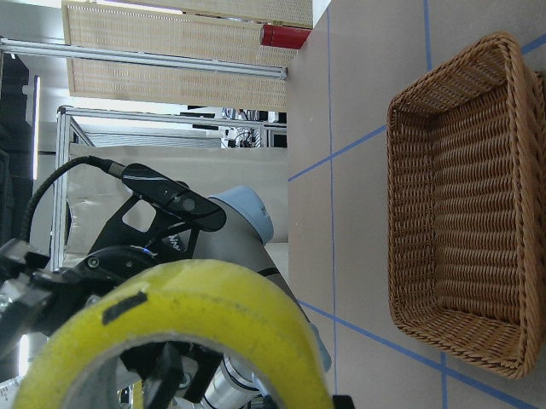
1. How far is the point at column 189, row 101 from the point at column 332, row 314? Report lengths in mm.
1289 millimeters
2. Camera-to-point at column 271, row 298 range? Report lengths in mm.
143 millimeters
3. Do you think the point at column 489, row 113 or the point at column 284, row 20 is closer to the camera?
The point at column 489, row 113
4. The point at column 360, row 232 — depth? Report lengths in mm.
839 millimeters
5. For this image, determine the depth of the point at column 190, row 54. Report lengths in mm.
1761 millimeters
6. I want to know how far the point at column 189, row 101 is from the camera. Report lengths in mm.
1870 millimeters
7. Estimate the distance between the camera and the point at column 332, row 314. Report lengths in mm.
985 millimeters
